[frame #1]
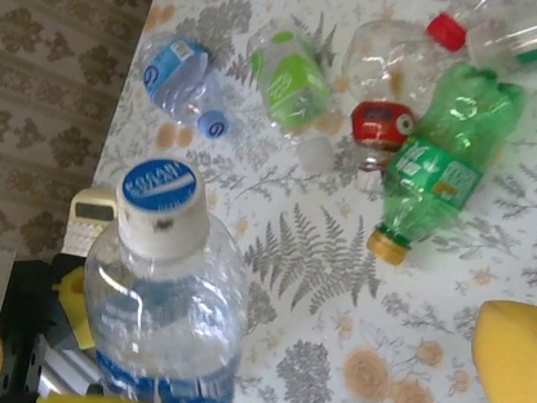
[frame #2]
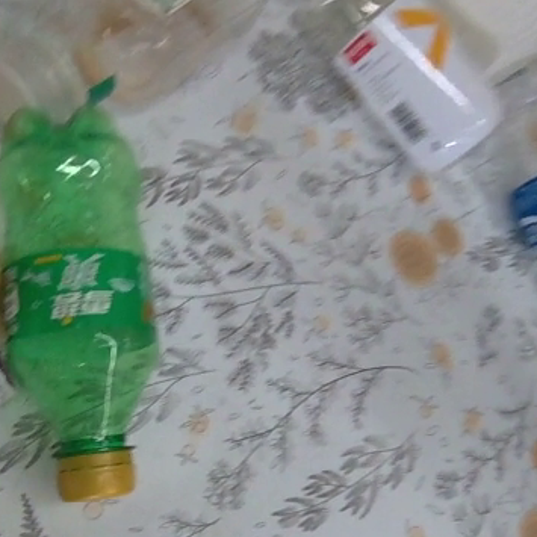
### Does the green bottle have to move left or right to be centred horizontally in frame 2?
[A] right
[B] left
A

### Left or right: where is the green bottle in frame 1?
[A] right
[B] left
A

